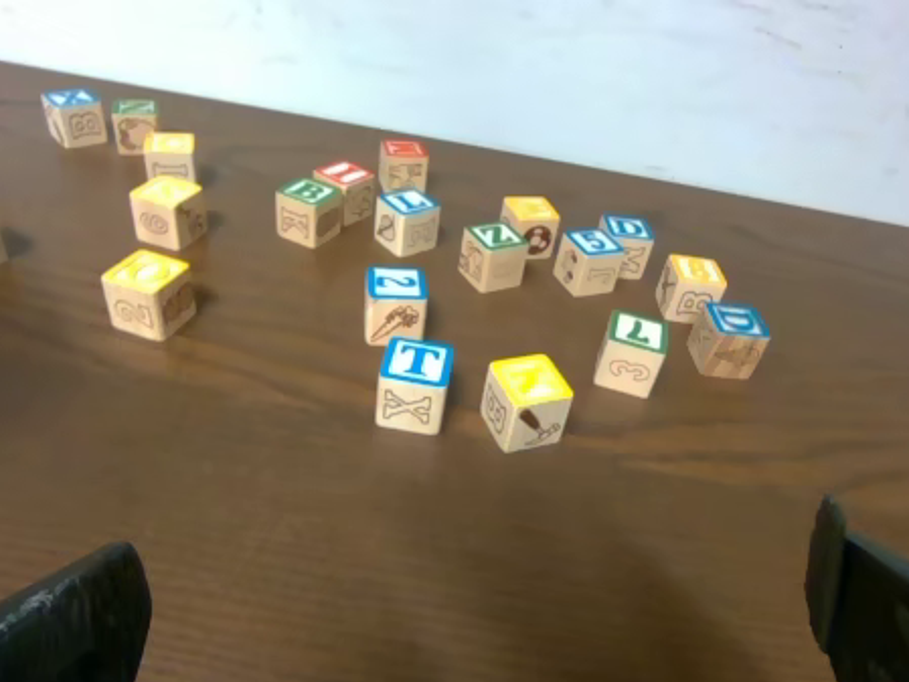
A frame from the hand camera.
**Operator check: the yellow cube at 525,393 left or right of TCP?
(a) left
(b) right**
(b) right

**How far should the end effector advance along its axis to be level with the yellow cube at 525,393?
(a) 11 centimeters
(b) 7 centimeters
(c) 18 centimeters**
(c) 18 centimeters

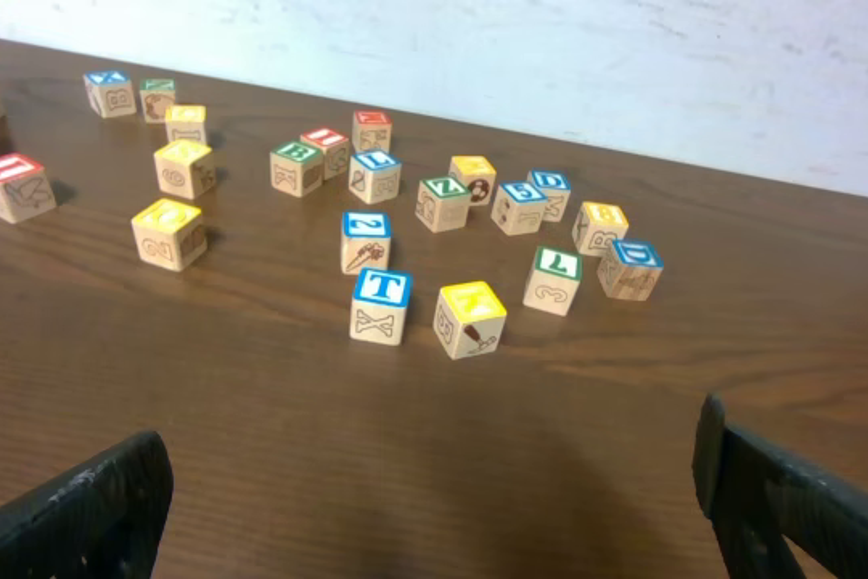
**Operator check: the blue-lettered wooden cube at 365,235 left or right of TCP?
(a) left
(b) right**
(a) left

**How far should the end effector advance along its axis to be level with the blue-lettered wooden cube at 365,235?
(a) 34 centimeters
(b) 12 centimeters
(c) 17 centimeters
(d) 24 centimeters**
(d) 24 centimeters

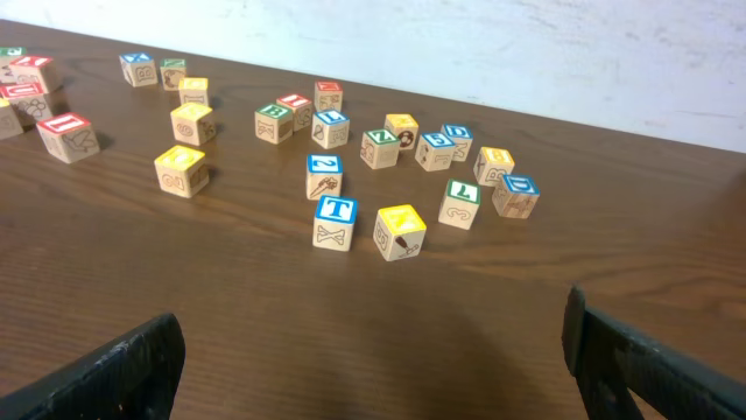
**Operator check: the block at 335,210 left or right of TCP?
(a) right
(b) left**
(b) left

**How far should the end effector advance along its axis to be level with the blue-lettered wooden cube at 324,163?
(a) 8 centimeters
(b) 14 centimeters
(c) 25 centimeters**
(c) 25 centimeters

